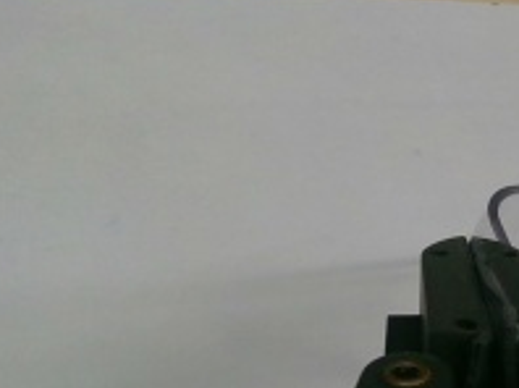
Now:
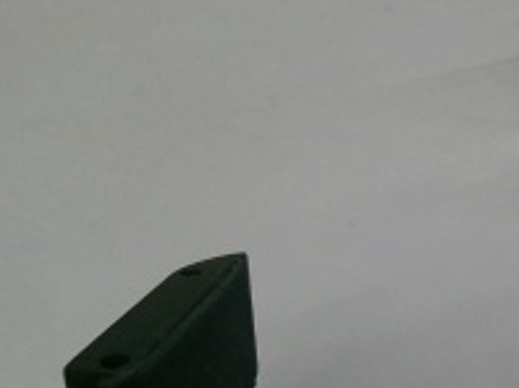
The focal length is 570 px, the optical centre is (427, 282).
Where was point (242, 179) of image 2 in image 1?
[199, 369]
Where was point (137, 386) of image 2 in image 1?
on the gripper
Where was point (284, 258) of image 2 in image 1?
out of view
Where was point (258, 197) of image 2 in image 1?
out of view
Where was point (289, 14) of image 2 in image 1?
[309, 138]
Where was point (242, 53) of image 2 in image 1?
[243, 185]
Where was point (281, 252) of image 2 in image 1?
out of view
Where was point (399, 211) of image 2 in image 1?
out of view
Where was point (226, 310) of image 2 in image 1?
on the gripper
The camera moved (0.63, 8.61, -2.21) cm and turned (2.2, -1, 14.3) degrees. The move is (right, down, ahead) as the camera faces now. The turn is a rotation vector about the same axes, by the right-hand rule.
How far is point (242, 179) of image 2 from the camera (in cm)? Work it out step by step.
In image 1: (199, 369)
Lens distortion: small
With the camera's turn undone = (199, 369) rotated by (-2.2, 1, -14.3) degrees = (240, 443)
Disparity in y = 443 − 179 = 264 px
Pixels from centre = 443 − 282 = 161 px
Depth = (focal length × move down − pixels from centre × move ahead) ÷ disparity = (570 × 8.61 − 161 × (-2.21)) ÷ 264 = (4907.7 − (-355.81)) ÷ 264 = 5263.51 ÷ 264 = 19.9 cm
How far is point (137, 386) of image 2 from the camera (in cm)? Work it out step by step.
In image 1: it moves with the camera, so can't triangulate
Estimated depth ≈ 6.6 cm
